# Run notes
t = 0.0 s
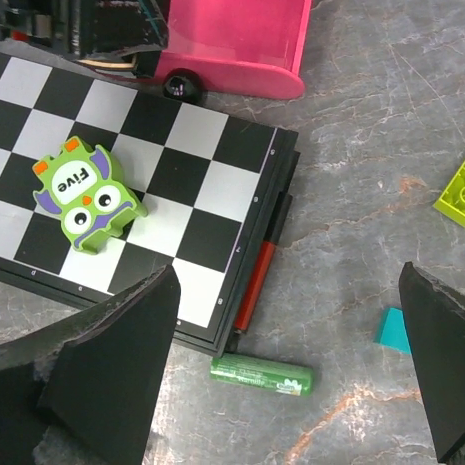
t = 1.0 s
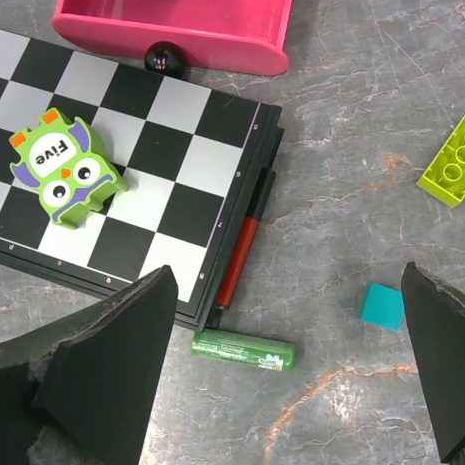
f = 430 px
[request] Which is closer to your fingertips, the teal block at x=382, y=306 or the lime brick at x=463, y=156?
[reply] teal block
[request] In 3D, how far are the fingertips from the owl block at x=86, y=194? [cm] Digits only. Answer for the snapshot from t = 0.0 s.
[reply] 18.7
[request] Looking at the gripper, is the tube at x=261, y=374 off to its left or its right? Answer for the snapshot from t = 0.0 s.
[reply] left
